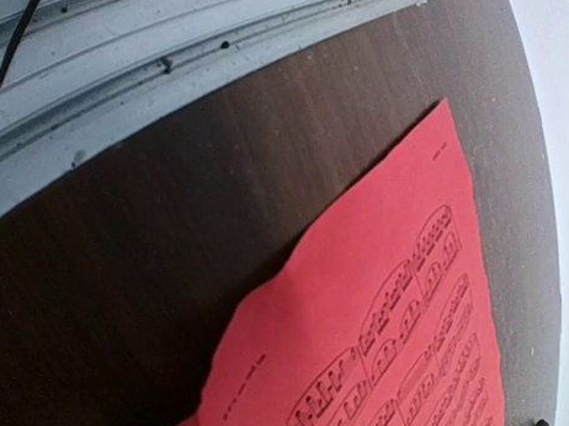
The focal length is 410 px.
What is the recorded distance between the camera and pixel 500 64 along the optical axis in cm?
30.0

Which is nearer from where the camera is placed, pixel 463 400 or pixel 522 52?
pixel 463 400

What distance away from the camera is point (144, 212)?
9.0 cm

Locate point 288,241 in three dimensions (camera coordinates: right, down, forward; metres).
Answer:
(0.001, 0.009, 0.122)

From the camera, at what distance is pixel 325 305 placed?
0.130 meters

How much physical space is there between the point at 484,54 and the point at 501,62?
0.172 feet

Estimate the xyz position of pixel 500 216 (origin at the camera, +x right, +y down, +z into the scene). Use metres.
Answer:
(0.156, 0.001, 0.272)

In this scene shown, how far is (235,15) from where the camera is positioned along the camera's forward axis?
0.425 ft

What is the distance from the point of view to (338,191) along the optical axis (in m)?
0.139

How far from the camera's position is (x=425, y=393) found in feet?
0.604

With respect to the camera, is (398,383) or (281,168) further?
(398,383)

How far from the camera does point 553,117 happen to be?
0.426 metres

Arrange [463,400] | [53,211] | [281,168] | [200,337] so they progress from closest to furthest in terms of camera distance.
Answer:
1. [53,211]
2. [200,337]
3. [281,168]
4. [463,400]

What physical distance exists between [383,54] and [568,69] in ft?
1.229

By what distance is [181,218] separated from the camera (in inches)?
3.82

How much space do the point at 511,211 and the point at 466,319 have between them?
0.408 feet

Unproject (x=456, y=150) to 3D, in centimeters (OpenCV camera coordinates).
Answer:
(9.2, -3.4, 20.9)

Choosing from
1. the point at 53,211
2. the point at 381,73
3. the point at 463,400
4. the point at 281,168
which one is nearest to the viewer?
the point at 53,211

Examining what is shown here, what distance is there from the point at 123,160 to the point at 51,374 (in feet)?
0.162

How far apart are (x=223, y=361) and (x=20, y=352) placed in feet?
0.169

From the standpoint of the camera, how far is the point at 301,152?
12.7cm

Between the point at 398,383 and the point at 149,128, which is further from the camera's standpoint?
the point at 398,383
